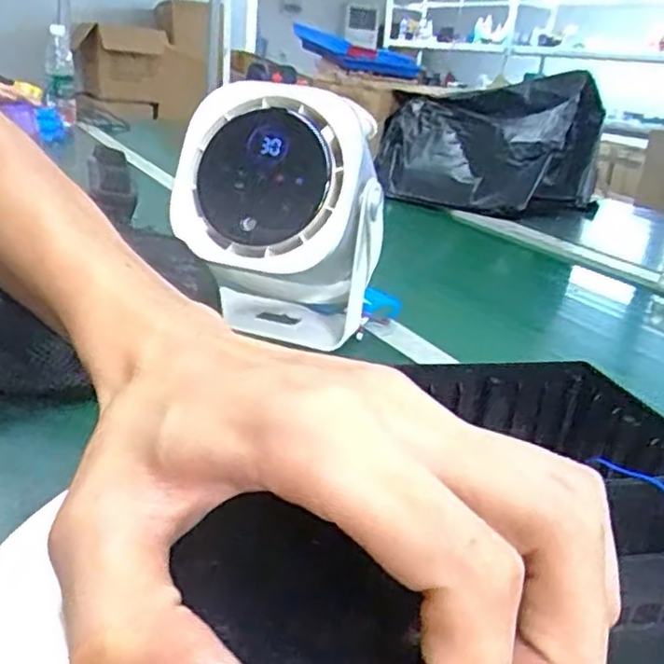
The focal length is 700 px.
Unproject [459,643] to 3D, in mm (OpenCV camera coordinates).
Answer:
(22, 54, 121)

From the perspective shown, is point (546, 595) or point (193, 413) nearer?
point (546, 595)

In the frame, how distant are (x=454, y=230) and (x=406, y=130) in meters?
0.26

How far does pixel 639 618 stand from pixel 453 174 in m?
1.07

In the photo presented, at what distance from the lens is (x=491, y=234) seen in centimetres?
109.8

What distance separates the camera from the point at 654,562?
0.26 meters

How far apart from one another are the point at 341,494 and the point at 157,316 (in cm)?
9.8

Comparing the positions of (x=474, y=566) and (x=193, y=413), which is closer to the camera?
(x=474, y=566)

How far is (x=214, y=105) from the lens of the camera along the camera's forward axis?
557 mm

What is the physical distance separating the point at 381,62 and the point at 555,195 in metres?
0.79

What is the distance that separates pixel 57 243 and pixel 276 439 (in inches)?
5.39

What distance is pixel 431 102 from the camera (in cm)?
129.1

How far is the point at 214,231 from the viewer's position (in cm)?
54.0

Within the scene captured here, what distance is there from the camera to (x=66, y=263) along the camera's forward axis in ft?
0.75

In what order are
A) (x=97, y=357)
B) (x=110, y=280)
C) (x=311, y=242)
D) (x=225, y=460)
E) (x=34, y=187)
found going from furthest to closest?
1. (x=311, y=242)
2. (x=34, y=187)
3. (x=110, y=280)
4. (x=97, y=357)
5. (x=225, y=460)

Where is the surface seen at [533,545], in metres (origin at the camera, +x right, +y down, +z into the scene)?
(0.039, 0.041, 0.136)

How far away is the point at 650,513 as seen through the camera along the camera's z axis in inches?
10.99

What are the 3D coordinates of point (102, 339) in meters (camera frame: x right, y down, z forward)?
(-0.066, 0.002, 0.202)

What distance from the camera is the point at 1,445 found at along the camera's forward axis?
1.290ft

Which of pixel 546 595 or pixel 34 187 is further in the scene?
pixel 34 187

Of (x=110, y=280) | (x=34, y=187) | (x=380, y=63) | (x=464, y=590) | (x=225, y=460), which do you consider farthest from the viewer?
(x=380, y=63)

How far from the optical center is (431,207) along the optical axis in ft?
4.00

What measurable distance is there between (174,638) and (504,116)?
1276mm
